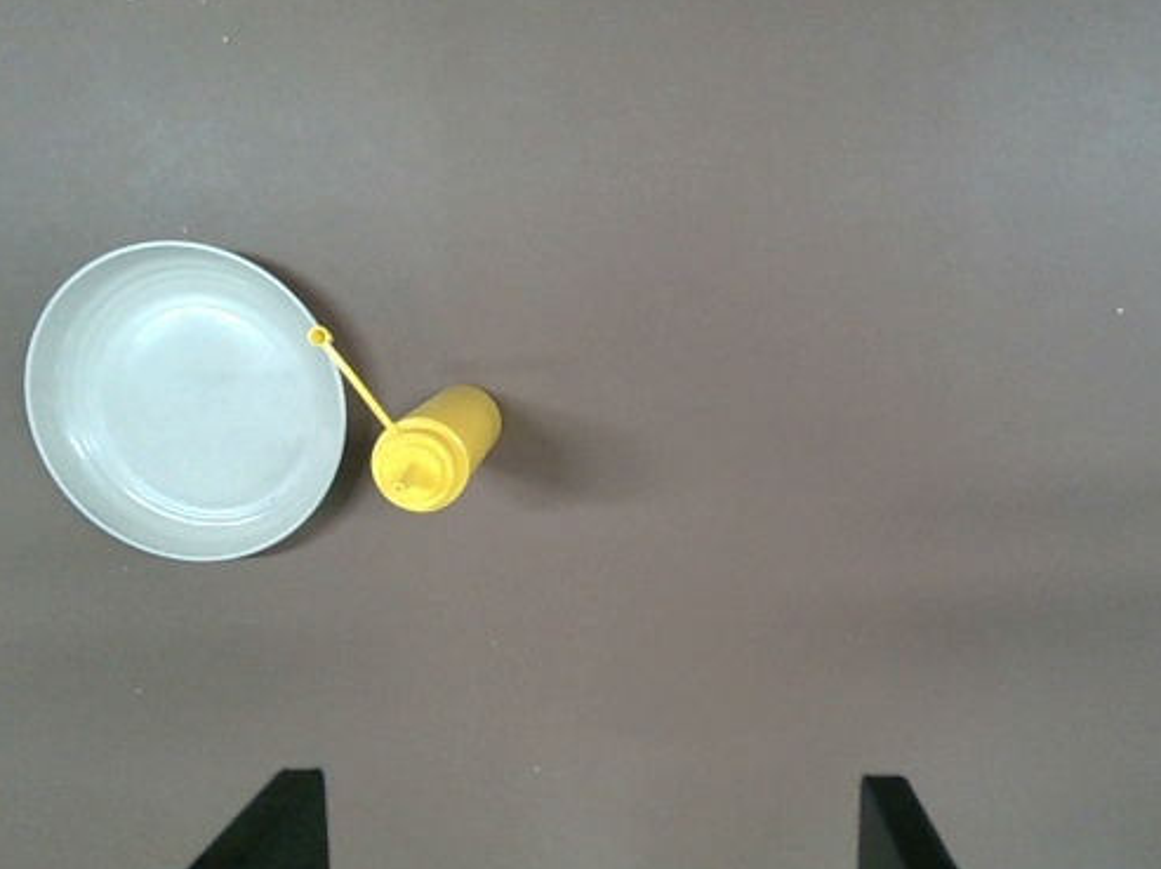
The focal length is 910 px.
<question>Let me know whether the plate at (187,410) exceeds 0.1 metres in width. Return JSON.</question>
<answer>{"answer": true}</answer>
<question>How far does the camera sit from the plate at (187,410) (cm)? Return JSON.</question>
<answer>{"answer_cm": 57.7}</answer>
